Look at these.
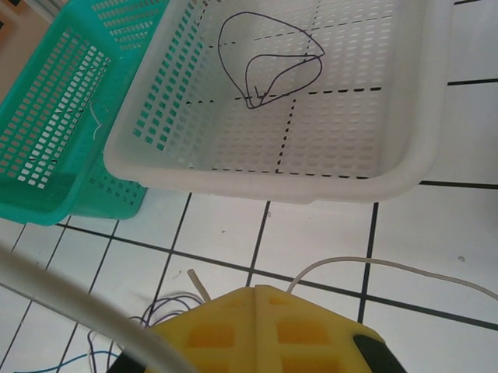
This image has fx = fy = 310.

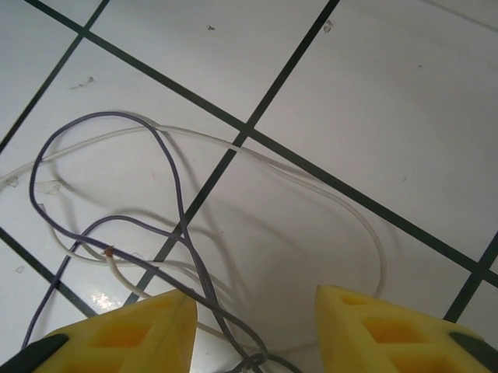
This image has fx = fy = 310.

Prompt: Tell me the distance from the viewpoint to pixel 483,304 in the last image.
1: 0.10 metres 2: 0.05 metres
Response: 1

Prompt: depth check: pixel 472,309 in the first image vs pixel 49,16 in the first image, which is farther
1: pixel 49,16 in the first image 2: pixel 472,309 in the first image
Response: 1

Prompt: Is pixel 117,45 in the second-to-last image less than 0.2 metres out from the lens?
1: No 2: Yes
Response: 1

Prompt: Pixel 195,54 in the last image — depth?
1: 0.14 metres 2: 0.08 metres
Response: 1

